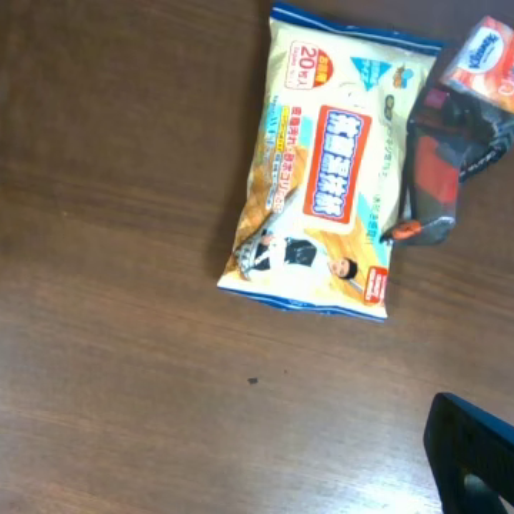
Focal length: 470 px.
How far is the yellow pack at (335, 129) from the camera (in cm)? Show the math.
Physical size ≈ 22.3 cm
Endpoints: (299, 308), (356, 27)
Size in pixels = sqrt((356 - 299)^2 + (308 - 27)^2) = 287 px
Depth = focal length * physical size / size in pixels = 470 * 22.3 / 287 = 36.5 cm
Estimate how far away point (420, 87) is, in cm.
36.9
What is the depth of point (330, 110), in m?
0.348
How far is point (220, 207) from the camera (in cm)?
38.1
